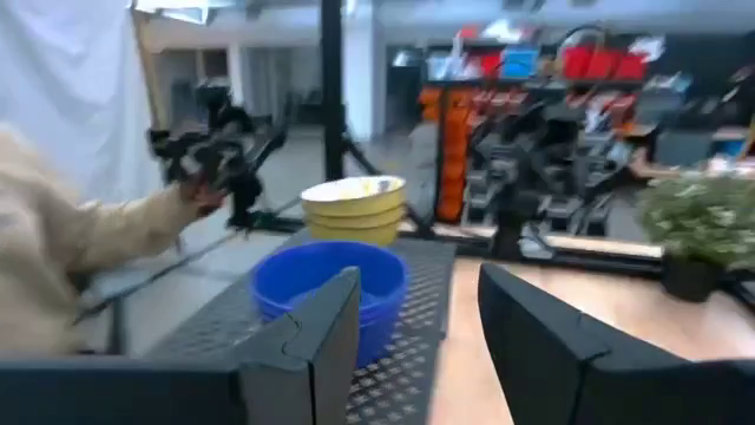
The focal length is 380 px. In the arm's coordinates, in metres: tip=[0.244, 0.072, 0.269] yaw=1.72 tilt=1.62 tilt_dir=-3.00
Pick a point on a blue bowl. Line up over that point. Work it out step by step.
Blue bowl: at (297, 269)
Spot straight below the gripper: below the image
Error right in the image ≈ -0.086 m
Error up in the image ≈ 0.211 m
Image right, in the arm's axes = (cos(yaw), sin(yaw)) = (cos(1.72), sin(1.72)) = (-0.149, 0.989)
Image up, in the arm's axes = (-sin(yaw), cos(yaw)) = (-0.989, -0.149)
Move = error right × image right + error up × image up = -0.086 × (-0.149, 0.989) + 0.211 × (-0.989, -0.149) = (-0.196, -0.116) m
New position = tip + move = (0.244, 0.072) + (-0.196, -0.116) = (0.048, -0.044) m
Length of the move = √((-0.196)² + (-0.116)²) = 0.228 m
Lined up before moving (within 0.02 m)? 0.228 ≥ 0.02, so no
